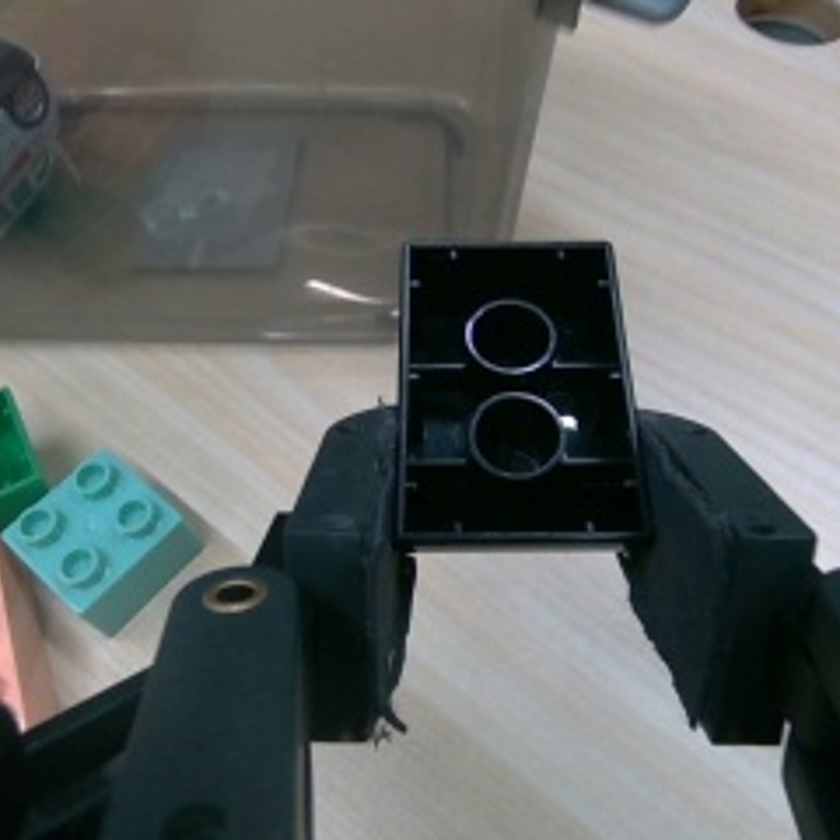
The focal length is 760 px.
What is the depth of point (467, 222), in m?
0.189
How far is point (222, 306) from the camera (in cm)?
22.8
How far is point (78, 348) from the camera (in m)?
0.235
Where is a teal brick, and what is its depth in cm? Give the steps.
Position in the image: (103, 540)
Edge pixels: (53, 491), (155, 592)
Size in pixels = sqrt((155 - 53)**2 + (592 - 491)**2) = 144 px
Real size ~ 3.5 cm
Distance from the camera = focal length * real size / size in pixels = 760 * 3.5 / 144 = 18.5 cm
